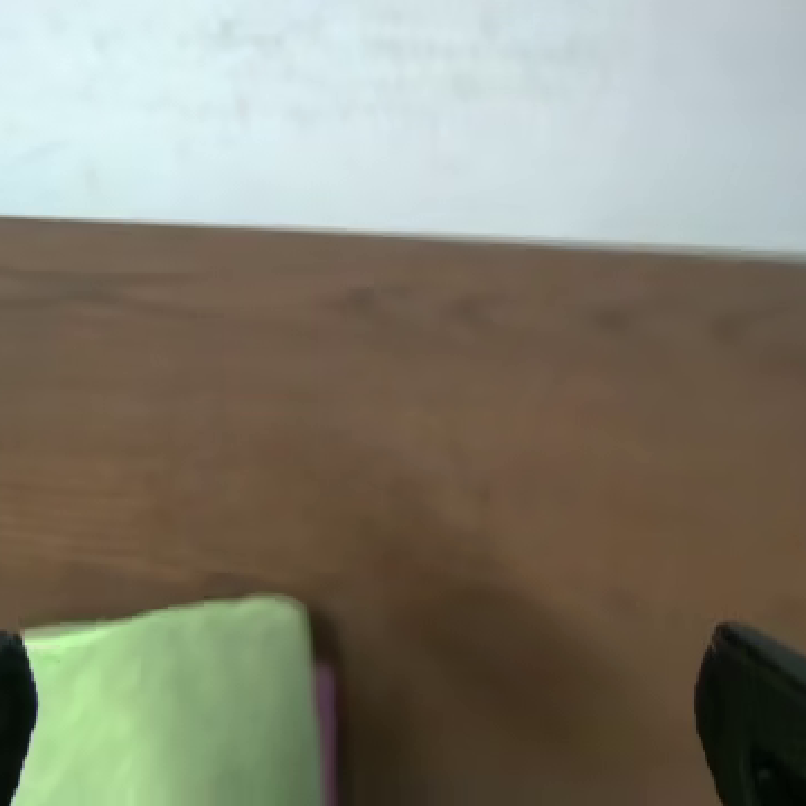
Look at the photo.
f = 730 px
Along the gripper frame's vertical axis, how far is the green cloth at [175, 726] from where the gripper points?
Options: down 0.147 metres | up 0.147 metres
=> down 0.147 metres
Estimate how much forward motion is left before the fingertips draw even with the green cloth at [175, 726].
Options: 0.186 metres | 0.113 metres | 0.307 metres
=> 0.113 metres
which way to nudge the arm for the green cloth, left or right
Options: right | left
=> left
